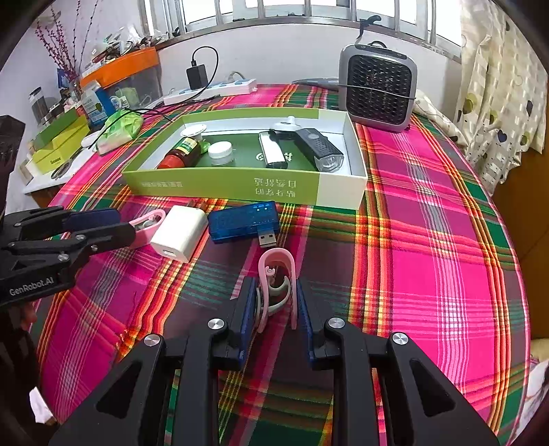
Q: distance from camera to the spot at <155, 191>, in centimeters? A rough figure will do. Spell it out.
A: nineteen centimetres
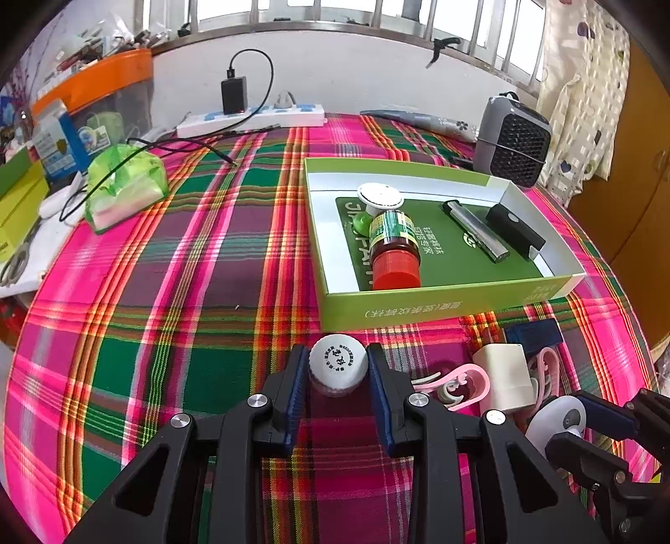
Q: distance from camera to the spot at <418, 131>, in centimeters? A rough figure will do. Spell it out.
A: forty-one centimetres
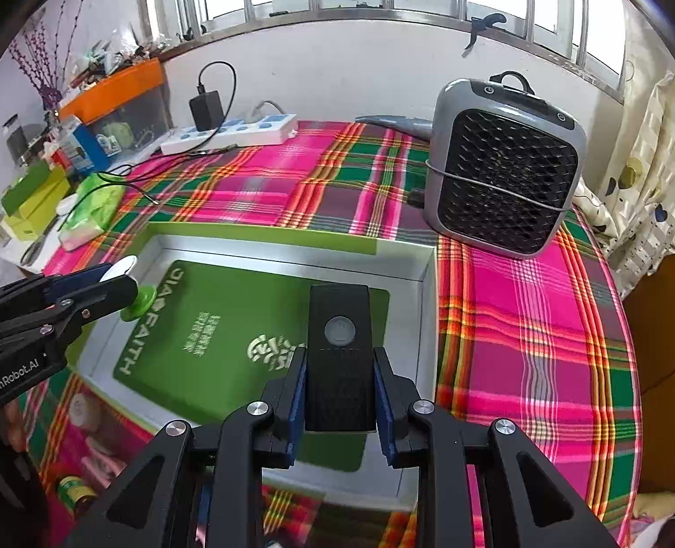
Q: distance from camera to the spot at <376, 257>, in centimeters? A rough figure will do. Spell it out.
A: eighteen centimetres
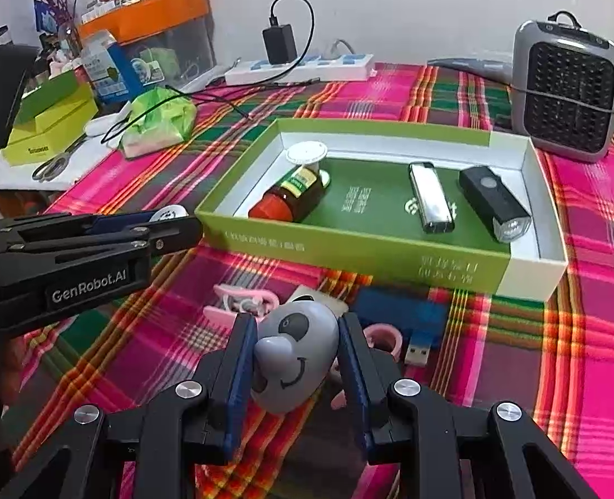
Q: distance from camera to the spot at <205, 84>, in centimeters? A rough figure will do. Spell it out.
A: sixty-one centimetres
